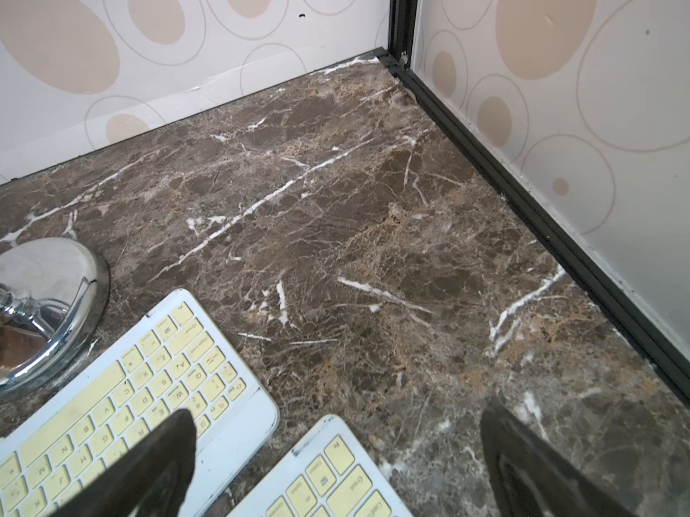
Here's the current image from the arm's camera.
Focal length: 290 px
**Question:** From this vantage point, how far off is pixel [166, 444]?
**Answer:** 0.078 m.

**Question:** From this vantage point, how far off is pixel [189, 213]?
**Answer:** 0.313 m.

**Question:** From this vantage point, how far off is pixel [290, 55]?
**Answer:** 0.426 m.

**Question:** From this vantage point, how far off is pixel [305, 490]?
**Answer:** 0.189 m.

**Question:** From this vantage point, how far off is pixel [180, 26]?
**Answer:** 0.352 m.

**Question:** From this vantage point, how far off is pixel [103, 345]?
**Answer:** 0.249 m.

